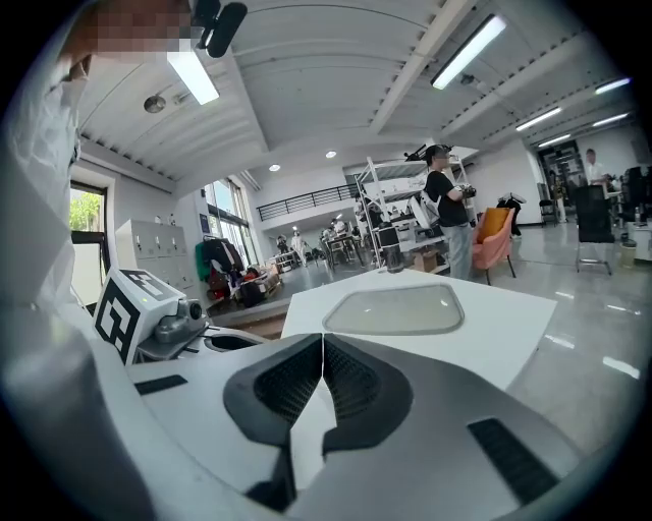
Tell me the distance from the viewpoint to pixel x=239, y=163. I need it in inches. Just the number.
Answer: 83.2
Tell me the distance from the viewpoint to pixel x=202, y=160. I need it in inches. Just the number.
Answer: 75.8
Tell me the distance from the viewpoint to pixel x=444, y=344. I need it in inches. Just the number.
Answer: 8.8
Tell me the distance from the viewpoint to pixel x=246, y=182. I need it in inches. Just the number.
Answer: 184.6
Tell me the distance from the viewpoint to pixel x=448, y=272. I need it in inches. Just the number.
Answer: 84.0
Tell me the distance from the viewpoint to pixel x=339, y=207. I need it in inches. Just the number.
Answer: 200.0
